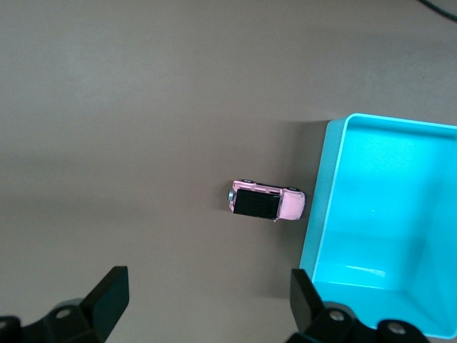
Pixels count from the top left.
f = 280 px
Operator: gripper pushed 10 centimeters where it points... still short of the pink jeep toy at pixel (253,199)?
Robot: Yes.
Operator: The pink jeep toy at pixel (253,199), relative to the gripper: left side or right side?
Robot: Right.
